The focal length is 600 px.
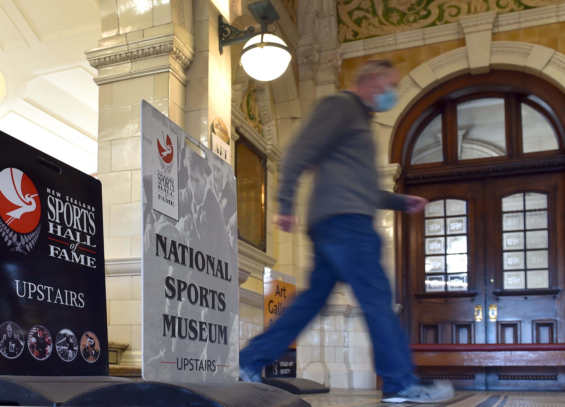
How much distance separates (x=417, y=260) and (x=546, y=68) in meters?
2.81

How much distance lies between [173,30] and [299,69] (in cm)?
333

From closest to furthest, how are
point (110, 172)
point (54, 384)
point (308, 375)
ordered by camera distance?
point (54, 384) → point (110, 172) → point (308, 375)

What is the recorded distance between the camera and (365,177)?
7.22 ft

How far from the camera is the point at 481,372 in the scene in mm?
6789

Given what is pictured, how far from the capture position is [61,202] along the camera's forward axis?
213cm

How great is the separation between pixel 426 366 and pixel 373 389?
0.70 meters

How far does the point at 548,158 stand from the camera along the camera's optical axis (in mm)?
7262

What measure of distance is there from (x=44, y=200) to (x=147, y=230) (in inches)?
20.4

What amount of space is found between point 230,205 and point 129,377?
225cm

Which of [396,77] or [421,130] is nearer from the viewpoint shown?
[396,77]

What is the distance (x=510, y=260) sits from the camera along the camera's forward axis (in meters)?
7.30

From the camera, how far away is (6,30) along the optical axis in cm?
727

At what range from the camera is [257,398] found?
1556 mm

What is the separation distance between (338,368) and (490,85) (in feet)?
13.3

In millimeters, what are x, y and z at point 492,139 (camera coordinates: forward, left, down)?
(7723, -2722, -826)

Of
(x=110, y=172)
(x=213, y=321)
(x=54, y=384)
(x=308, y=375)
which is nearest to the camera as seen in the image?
(x=54, y=384)

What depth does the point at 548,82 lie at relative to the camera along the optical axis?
7.31 m

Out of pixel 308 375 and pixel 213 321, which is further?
pixel 308 375

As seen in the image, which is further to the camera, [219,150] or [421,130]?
[421,130]

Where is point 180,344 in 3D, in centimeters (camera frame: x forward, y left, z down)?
(188, 32, 45)

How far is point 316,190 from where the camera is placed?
7.28 ft

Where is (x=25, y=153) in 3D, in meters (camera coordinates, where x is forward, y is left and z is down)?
(2.00, 0.86, -0.17)
